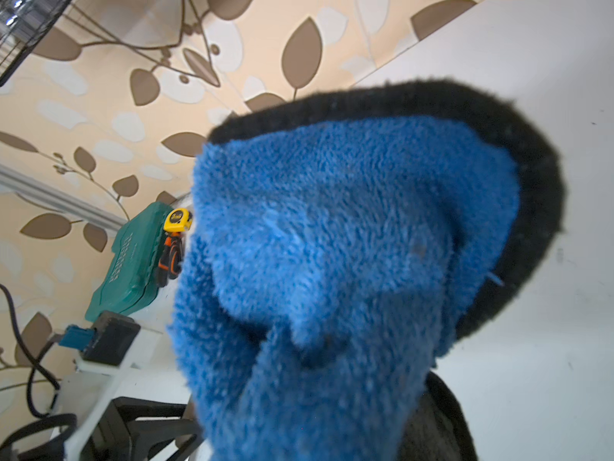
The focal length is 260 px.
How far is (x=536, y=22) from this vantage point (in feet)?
1.027

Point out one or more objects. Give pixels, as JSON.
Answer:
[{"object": "blue rag", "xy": [346, 239]}]

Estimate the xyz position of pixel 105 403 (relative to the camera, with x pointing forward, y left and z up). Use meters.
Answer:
(0.235, 0.172, -0.138)

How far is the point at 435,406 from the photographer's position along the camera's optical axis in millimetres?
70

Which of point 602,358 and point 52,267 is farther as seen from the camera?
point 52,267

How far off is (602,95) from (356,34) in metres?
0.352

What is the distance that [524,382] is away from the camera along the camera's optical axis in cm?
19.0

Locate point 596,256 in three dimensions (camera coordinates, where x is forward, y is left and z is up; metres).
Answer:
(0.194, -0.233, -0.019)

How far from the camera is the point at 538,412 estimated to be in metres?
0.180

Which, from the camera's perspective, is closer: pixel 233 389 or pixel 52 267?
pixel 233 389

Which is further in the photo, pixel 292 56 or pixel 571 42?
pixel 292 56

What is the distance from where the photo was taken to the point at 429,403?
2.71 inches

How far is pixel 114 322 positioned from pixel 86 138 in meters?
0.571

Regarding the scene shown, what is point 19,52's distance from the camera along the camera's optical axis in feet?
1.093

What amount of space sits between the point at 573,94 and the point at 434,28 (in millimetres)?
270

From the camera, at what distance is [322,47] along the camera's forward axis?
46.1 centimetres

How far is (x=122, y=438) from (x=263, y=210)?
299 millimetres

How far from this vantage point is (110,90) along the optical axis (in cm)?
52.8
